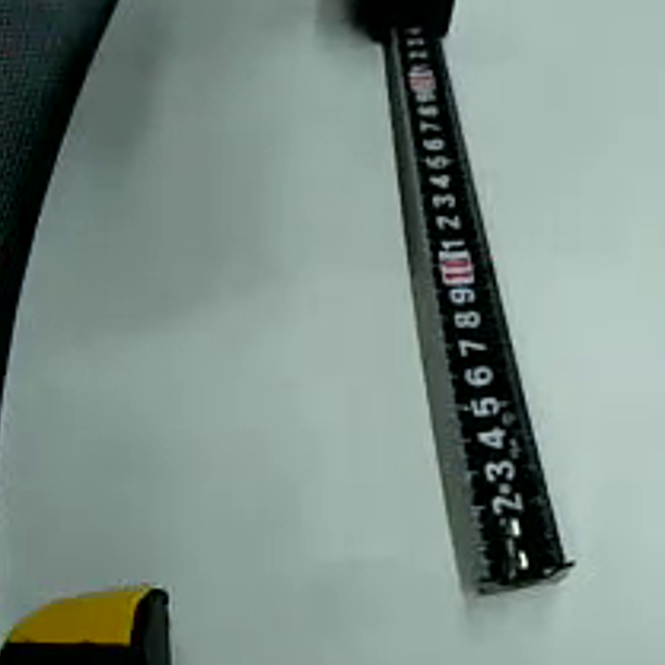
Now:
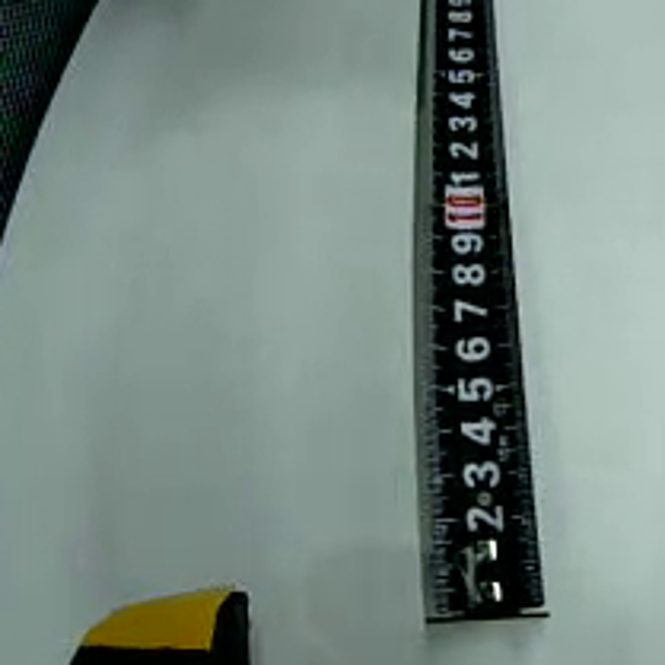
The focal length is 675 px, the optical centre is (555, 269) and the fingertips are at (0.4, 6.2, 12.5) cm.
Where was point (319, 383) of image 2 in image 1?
[348, 424]
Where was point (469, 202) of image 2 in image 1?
[459, 263]
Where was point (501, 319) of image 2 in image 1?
[498, 352]
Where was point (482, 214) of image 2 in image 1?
[471, 272]
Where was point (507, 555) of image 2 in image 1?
[530, 529]
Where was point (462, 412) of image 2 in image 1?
[477, 424]
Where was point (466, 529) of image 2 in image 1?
[493, 514]
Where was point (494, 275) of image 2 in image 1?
[488, 318]
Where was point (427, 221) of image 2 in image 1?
[427, 279]
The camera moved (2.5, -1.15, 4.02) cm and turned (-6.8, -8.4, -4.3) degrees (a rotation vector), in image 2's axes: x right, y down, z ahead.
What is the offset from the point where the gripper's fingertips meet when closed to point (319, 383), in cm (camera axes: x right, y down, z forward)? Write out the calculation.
Match in image 1: (348, 424)
Lens distortion: noticeable, but triangulation still works here
Corrected for the turn = (348, 424) rotated by (6.8, 8.4, 4.3) degrees = (448, 326)
Parallax in x = 448 - 319 = 129 px
Pixels from centre = 448 - 555 = -107 px
Depth = (focal length * move right - pixels from centre * move ahead) / parallax = (675 * 2.5 - (-107) * 4.02) / 129 = (1687.5 - (-430.14)) / 129 = 2117.64 / 129 = 16.4 cm
Right of the camera ≈ -6.0 cm
Down from the camera ≈ 2.9 cm
Offset = (right, down, depth) - fingertips = (-6.0, 2.9, 16.4) - (0.4, 6.2, 12.5) = (-6.4, -3.3, 3.9) cm
Would closing now pinch that exact spot? no
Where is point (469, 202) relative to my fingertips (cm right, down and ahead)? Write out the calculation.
Match in image 1: (459, 263)
Lens distortion: small
Corrected for the turn = (459, 263) rotated by (6.8, 8.4, 4.3) degrees = (562, 179)
Parallax in x = 562 - 469 = 93 px
Pixels from centre = 562 - 555 = 7 px
Depth = (focal length * move right - pixels from centre * move ahead) / parallax = (675 * 2.5 - 7 * 4.02) / 93 = (1687.5 - 28.14) / 93 = 1659.36 / 93 = 17.8 cm
Right of the camera = (x - centre x) * depth / focal length = (469 - 555) * 17.8 / 675 = -2.3 cm
Down from the camera = (y - centre y) * depth / focal length = (202 - 269) * 17.8 / 675 = -1.8 cm
Offset = (right, down, depth) - fingertips = (-2.3, -1.8, 17.8) - (0.4, 6.2, 12.5) = (-2.7, -8.0, 5.3) cm
Would closing now pinch that exact spot? no
